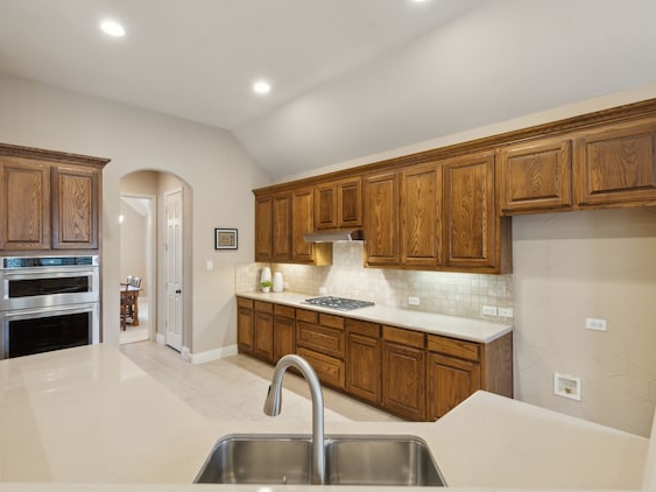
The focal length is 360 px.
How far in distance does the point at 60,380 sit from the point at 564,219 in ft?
11.0

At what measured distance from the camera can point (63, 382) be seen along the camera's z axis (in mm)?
1614

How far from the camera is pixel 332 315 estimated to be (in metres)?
3.68

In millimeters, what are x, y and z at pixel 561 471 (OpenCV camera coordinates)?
(636, 616, 988)

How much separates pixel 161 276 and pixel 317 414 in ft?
17.5

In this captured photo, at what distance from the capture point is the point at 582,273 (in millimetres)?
2699

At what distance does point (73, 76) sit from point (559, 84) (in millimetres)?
4205

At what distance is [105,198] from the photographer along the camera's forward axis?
151 inches

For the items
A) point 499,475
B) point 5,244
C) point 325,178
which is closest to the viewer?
point 499,475

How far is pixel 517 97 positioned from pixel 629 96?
687 millimetres

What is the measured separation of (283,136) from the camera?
4533mm

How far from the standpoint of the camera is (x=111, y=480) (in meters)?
0.94

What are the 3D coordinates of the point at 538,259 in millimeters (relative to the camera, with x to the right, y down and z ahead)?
(1699, 108, 2909)

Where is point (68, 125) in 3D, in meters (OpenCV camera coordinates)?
(-2.68, -1.24, 3.65)

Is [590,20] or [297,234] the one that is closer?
[590,20]

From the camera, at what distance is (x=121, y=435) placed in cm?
116

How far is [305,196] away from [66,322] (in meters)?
2.74

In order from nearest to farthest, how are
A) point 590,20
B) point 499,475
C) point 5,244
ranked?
point 499,475 < point 590,20 < point 5,244

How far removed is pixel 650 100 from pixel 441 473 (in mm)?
2529

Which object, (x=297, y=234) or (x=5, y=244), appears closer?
(x=5, y=244)

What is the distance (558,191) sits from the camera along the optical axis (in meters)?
2.54

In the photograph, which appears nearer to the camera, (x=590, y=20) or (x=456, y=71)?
(x=590, y=20)

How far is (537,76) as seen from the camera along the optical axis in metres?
2.63
